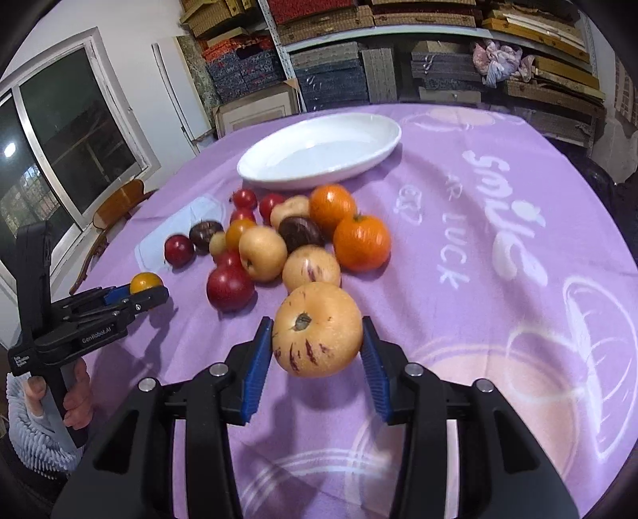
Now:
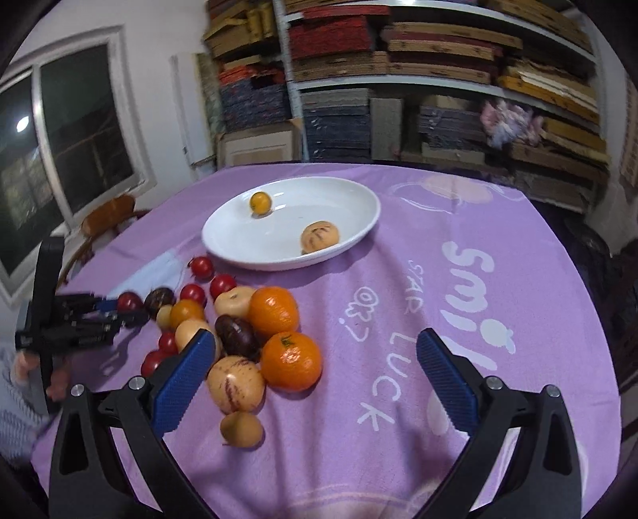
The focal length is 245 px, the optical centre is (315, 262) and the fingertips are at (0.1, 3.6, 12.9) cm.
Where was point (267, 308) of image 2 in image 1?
[328, 199]
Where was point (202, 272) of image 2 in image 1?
[246, 203]
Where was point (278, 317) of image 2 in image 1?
[341, 205]
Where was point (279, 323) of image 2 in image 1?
[343, 210]
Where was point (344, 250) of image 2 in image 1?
[380, 160]
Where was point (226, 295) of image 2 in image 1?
[282, 205]
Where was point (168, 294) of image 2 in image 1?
[216, 225]
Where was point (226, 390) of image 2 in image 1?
[308, 272]
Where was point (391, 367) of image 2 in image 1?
[451, 238]
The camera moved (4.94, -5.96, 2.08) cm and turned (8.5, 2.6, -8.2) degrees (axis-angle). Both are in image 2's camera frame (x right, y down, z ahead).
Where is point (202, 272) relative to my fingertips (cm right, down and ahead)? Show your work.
In image 1: (246, 203)
Lens distortion: too large to triangulate
Depth ~ 28.4 cm
Right of the camera ~ -14.1 cm
Down from the camera ~ 1.2 cm
From the fingertips = (right, down, depth) - fingertips = (-14.1, 1.2, 28.4) - (0.1, 3.6, 12.9) = (-14.2, -2.4, 15.5) cm
Between the fingers? no
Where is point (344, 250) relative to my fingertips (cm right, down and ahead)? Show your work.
In image 1: (380, 160)
Lens distortion: too large to triangulate
Depth ~ 27.4 cm
Right of the camera = (x - centre x) * depth / focal length = (344 - 315) * 27.4 / 245 = 3.2 cm
Down from the camera = (y - centre y) * depth / focal length = (250 - 262) * 27.4 / 245 = -1.3 cm
From the fingertips = (right, down, depth) - fingertips = (3.2, -1.3, 27.4) - (0.1, 3.6, 12.9) = (3.1, -4.9, 14.5) cm
Between the fingers? no
